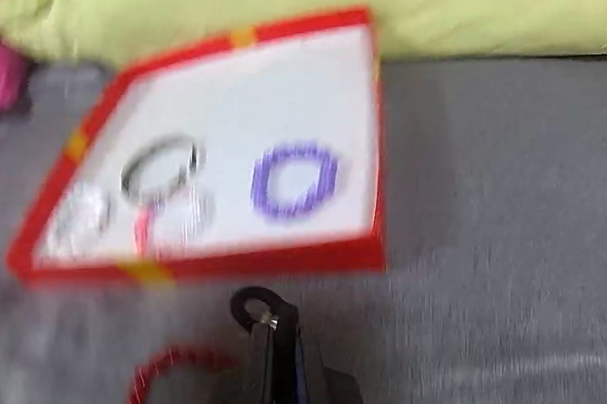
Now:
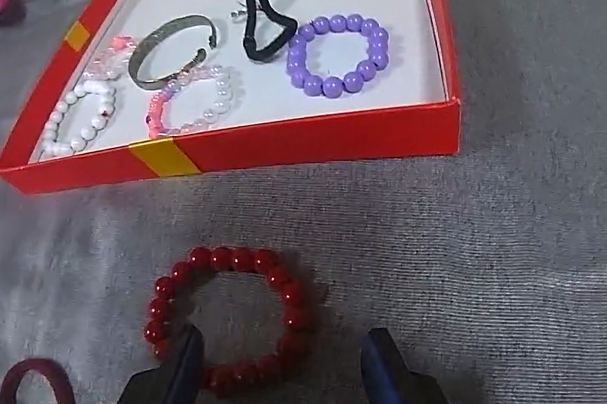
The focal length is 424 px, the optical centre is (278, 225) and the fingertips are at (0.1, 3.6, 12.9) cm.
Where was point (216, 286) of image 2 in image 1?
[185, 378]
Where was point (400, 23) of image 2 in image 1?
[350, 149]
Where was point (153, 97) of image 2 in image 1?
[141, 211]
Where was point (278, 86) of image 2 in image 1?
[243, 206]
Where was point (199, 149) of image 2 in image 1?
[175, 264]
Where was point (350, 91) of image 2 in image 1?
[300, 213]
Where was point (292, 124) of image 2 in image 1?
[249, 248]
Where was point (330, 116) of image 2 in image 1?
[280, 241]
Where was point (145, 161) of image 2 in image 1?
[132, 270]
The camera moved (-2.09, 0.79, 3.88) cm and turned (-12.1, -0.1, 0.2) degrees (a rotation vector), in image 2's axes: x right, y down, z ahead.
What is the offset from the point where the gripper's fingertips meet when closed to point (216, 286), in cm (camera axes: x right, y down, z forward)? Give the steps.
In image 1: (185, 378)
Lens distortion: too large to triangulate
Depth ≈ 16.5 cm
Right of the camera = (x - centre x) × depth / focal length = (216 - 278) × 16.5 / 424 = -2.4 cm
Down from the camera = (y - centre y) × depth / focal length = (286 - 225) × 16.5 / 424 = 2.4 cm
Offset = (right, down, depth) - fingertips = (-2.4, 2.4, 16.5) - (0.1, 3.6, 12.9) = (-2.5, -1.2, 3.6) cm
Would closing now pinch that exact spot? no
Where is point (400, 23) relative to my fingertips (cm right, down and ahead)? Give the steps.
In image 1: (350, 149)
Lens distortion: too large to triangulate
Depth ≈ 20.3 cm
Right of the camera ≈ 6.6 cm
Down from the camera ≈ -10.9 cm
Offset = (right, down, depth) - fingertips = (6.6, -10.9, 20.3) - (0.1, 3.6, 12.9) = (6.5, -14.5, 7.4) cm
Would closing now pinch that exact spot? no
